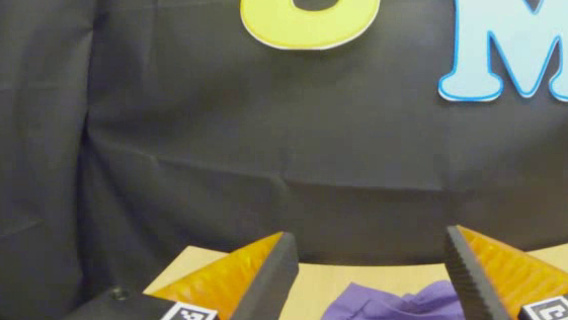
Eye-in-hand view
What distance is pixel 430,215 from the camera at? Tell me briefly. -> From where the picture was taken, pixel 430,215 is about 61.5cm away.
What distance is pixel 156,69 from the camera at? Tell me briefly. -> From where the picture was taken, pixel 156,69 is about 77.2cm away.
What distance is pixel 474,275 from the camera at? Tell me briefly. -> From where the picture was taken, pixel 474,275 is about 9.2cm away.
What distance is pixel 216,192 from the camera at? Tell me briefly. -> From where the picture was taken, pixel 216,192 is about 77.9cm away.
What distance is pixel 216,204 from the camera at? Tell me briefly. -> From where the picture was taken, pixel 216,204 is about 78.9cm away.
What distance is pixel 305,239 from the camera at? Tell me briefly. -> From where the picture was taken, pixel 305,239 is about 72.8cm away.
